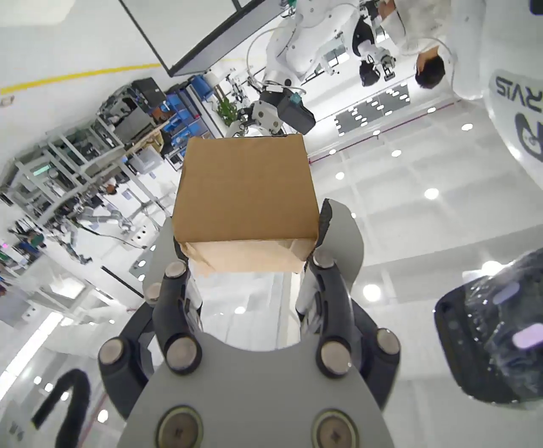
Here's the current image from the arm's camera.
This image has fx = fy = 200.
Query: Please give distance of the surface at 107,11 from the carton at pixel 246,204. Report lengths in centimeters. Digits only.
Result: 250.5
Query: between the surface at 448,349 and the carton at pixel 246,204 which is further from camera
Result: surface at 448,349
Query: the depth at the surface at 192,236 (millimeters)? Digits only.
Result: 99
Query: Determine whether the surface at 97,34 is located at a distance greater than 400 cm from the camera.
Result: Nope
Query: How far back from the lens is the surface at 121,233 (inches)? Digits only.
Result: 142.5
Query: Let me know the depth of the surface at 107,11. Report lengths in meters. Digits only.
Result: 1.496
